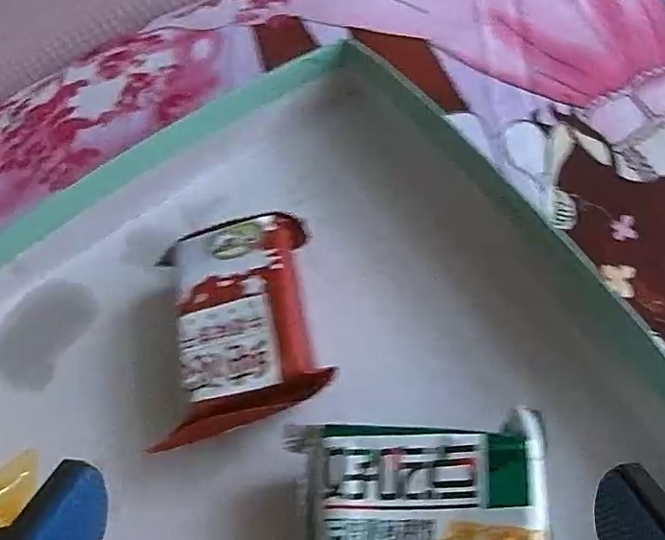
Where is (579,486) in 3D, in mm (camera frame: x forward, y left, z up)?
(159, -75, -65)

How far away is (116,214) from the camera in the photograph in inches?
9.59

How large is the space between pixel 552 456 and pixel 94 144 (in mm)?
250

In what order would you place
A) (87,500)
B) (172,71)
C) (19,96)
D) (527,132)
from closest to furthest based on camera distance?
1. (87,500)
2. (527,132)
3. (172,71)
4. (19,96)

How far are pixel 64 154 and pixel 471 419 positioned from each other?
235 millimetres

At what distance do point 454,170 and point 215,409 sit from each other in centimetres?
11.9

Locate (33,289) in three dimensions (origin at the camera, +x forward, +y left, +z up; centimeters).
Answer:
(24.0, 13.4, -0.8)

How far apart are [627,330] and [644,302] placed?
33 mm

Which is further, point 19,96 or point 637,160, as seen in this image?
point 19,96

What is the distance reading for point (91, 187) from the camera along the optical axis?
231 millimetres

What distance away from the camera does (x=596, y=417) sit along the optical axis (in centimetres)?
16.8

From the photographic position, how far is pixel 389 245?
216 millimetres

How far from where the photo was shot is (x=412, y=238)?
0.705ft

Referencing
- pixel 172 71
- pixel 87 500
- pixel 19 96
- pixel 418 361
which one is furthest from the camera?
pixel 19 96

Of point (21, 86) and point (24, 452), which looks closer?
point (24, 452)

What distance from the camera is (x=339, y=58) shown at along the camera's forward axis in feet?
0.801

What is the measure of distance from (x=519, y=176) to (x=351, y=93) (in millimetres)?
81

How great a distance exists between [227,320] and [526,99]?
0.161 meters

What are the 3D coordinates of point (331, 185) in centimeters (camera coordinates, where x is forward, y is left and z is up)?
(23.6, 0.0, 3.4)

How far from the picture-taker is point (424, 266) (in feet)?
0.683

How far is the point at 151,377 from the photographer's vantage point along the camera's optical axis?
0.207 metres

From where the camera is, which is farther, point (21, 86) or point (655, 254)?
point (21, 86)

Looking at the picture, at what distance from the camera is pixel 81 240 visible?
0.795 feet
